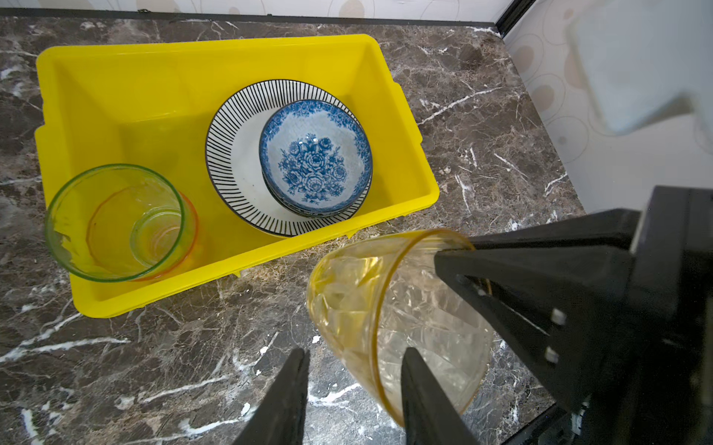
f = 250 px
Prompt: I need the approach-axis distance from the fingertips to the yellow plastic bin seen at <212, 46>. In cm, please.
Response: 27.5 cm

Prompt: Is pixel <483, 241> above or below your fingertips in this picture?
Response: above

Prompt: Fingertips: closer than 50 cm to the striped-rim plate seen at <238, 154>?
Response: yes

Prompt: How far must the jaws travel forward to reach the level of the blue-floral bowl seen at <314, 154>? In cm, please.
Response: 24.5 cm

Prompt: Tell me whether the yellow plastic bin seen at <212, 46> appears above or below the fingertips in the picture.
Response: above

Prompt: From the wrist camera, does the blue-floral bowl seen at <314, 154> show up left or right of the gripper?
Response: left

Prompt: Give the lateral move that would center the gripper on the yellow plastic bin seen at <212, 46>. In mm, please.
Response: 155 mm left

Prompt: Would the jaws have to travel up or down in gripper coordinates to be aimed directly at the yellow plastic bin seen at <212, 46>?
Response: up

